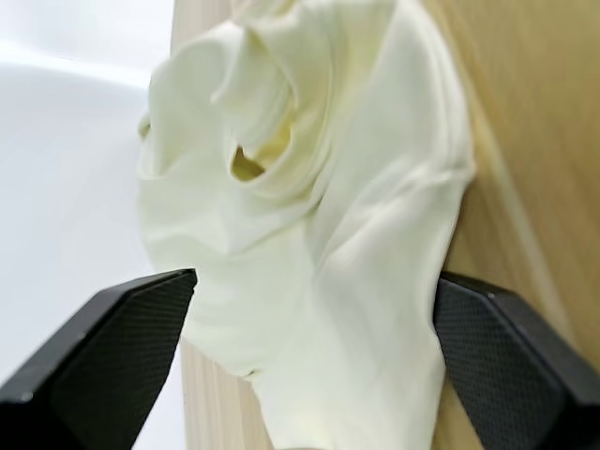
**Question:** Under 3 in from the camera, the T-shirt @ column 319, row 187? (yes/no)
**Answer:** No.

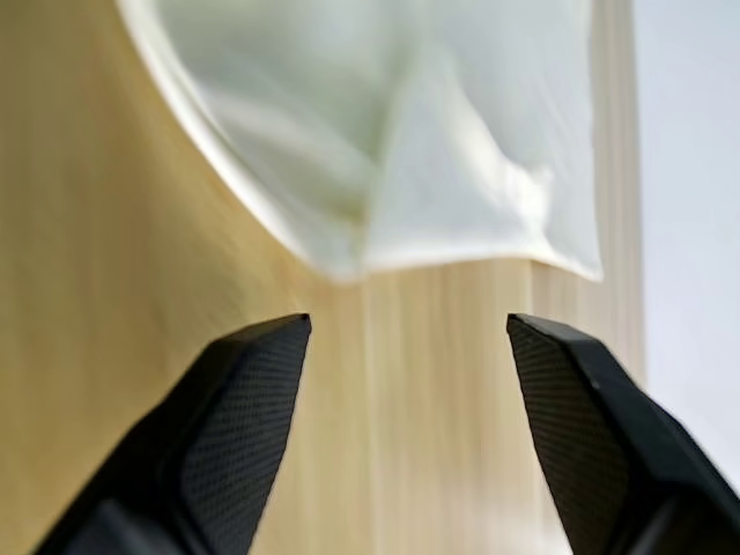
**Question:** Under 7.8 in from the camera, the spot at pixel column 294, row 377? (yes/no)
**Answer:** Yes.

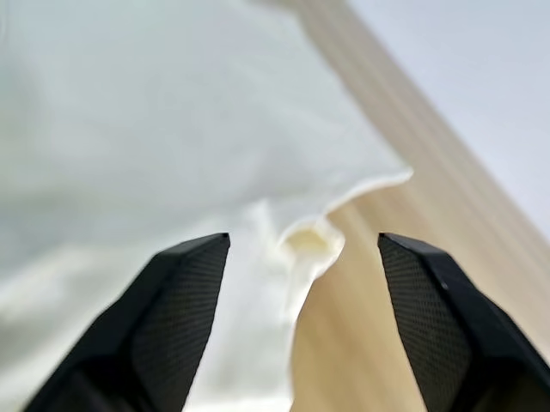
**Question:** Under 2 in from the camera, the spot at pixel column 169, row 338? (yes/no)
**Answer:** No.

